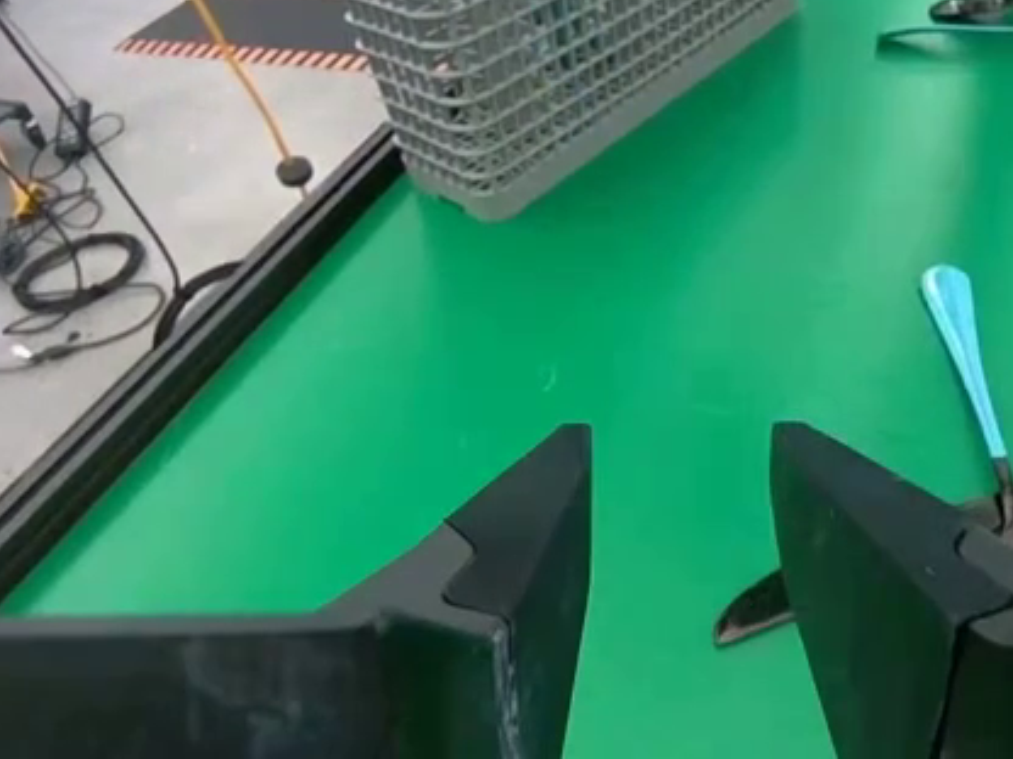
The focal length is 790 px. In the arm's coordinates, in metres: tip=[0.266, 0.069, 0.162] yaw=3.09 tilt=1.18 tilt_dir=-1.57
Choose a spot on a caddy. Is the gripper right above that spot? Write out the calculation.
Caddy: pixel (563, 30)
Where the gripper would land: below the image
Gap right in the image ~ -0.049 m
Gap up in the image ~ 0.336 m
Image right, in the arm's axes = (cos(yaw), sin(yaw)) = (cos(3.09), sin(3.09)) = (-0.999, 0.052)
Image up, in the arm's axes = (-sin(yaw), cos(yaw)) = (-0.052, -0.999)
Move = gap right * image right + gap up * image up = -0.049 * (-0.999, 0.052) + 0.336 * (-0.052, -0.999) = (0.031, -0.338) m
New position = tip + move = (0.266, 0.069) + (0.031, -0.338) = (0.297, -0.269) m
Distance to move = sqrt(0.031**2 + (-0.338)**2) = 0.339 m
Lined up (within 0.02 m)? 0.339 >= 0.02, so no
